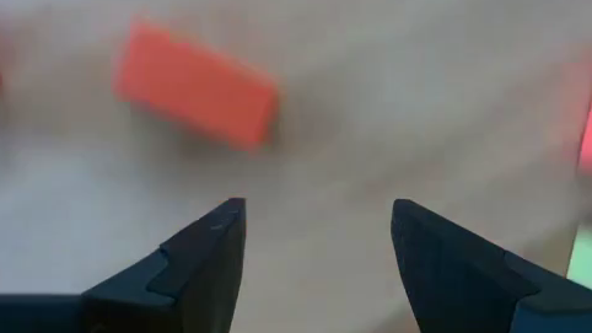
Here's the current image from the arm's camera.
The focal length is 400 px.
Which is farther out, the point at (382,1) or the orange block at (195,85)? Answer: The point at (382,1)
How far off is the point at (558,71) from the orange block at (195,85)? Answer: 18.0 cm
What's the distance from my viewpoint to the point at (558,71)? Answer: 20.1 cm
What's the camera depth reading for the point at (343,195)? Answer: 20.0 cm
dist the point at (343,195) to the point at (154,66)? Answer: 10.6 cm
